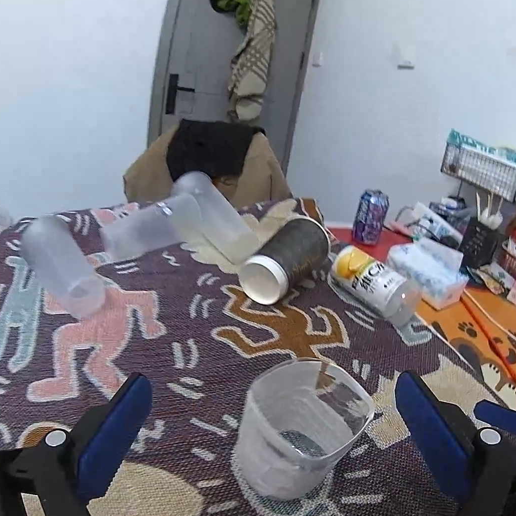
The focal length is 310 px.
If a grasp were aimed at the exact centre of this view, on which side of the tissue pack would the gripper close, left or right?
Left
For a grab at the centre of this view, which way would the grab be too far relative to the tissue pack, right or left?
Left
